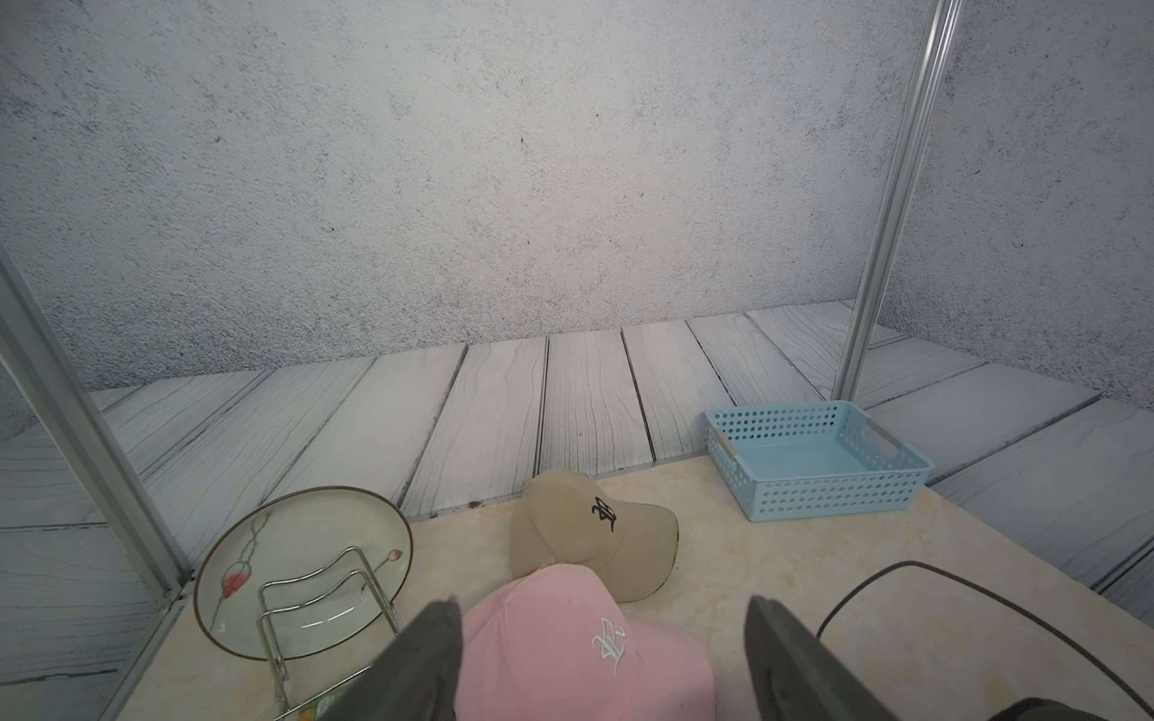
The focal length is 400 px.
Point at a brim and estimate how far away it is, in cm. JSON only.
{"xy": [639, 566], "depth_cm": 51.0}
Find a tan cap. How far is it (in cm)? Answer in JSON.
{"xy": [571, 524], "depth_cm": 50.5}
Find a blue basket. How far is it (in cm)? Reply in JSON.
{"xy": [807, 459], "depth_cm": 73.3}
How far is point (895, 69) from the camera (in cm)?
63.1
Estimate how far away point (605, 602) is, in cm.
41.0
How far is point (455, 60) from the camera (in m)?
0.461
